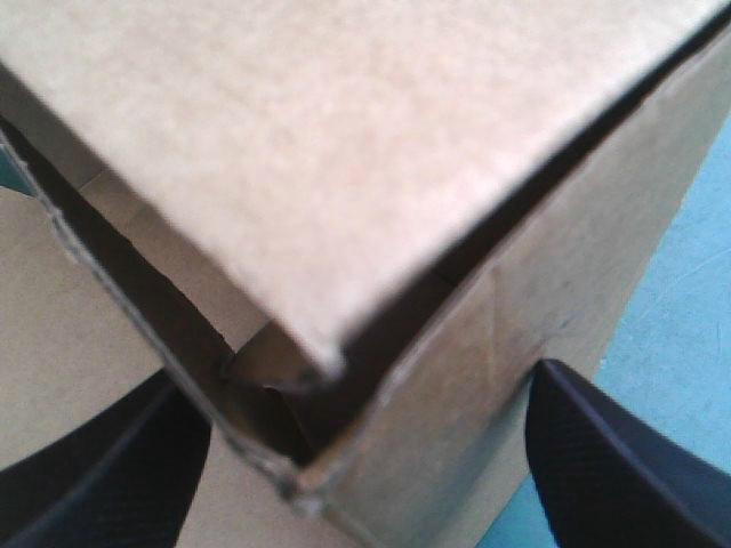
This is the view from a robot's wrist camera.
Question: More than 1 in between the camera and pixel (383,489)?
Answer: yes

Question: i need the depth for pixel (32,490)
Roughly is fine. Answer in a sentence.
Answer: Seen from the camera, pixel (32,490) lies at a depth of 0.07 m.

